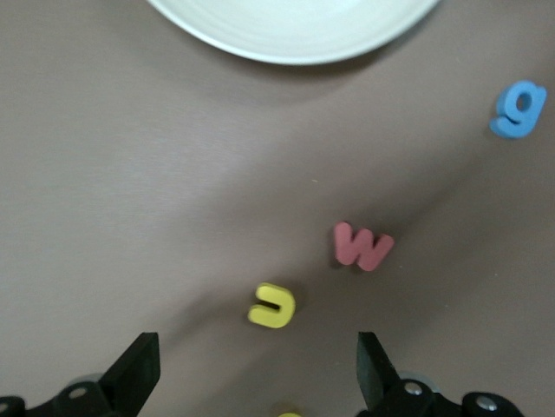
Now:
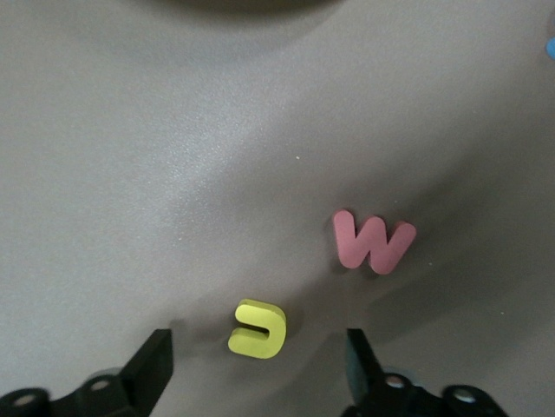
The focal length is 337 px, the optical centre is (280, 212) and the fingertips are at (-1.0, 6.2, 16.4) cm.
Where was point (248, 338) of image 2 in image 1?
[264, 312]
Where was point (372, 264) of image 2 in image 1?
[360, 263]
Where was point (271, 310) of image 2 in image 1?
[284, 292]
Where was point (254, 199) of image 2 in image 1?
[264, 208]
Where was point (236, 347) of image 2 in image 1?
[254, 318]
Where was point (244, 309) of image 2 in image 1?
[262, 290]
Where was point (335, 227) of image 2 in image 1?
[336, 234]
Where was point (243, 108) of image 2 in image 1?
[256, 142]
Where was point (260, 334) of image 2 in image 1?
[273, 309]
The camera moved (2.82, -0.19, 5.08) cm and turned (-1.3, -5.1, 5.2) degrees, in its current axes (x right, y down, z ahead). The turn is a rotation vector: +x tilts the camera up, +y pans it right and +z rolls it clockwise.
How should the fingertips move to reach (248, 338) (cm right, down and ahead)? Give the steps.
In image 1: (264, 312)
Lens distortion: small
Corrected for the turn = (264, 312) rotated by (1.3, 5.1, -5.2) degrees = (303, 304)
Parallax in x = 303 - 248 = 55 px
Pixels from centre = 303 - 280 = 23 px
Depth = (focal length · move right - pixels from centre · move ahead) / parallax = (337 · 2.82 - 23 · 5.08) / 55 = (950.34 - 116.84) / 55 = 833.5 / 55 = 15.2 cm
Right of the camera = (x - centre x) · depth / focal length = (248 - 280) · 15.2 / 337 = -1.4 cm
Down from the camera = (y - centre y) · depth / focal length = (338 - 212) · 15.2 / 337 = 5.7 cm
From the fingertips = (right, down, depth) - fingertips = (-1.4, 5.7, 15.2) - (-1.0, 6.2, 16.4) = (-0.4, -0.5, -1.2) cm
Between the fingers? yes
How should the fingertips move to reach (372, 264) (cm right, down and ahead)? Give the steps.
In image 1: (360, 263)
Lens distortion: small
Corrected for the turn = (360, 263) rotated by (1.3, 5.1, -5.2) degrees = (396, 247)
Parallax in x = 396 - 372 = 24 px
Pixels from centre = 396 - 280 = 116 px
Depth = (focal length · move right - pixels from centre · move ahead) / parallax = (337 · 2.82 - 116 · 5.08) / 24 = (950.34 - 589.28) / 24 = 361.06 / 24 = 15.0 cm
Right of the camera = (x - centre x) · depth / focal length = (372 - 280) · 15.0 / 337 = 4.1 cm
Down from the camera = (y - centre y) · depth / focal length = (264 - 212) · 15.0 / 337 = 2.3 cm
From the fingertips = (right, down, depth) - fingertips = (4.1, 2.3, 15.0) - (-1.0, 6.2, 16.4) = (5.1, -3.9, -1.4) cm
Between the fingers? no
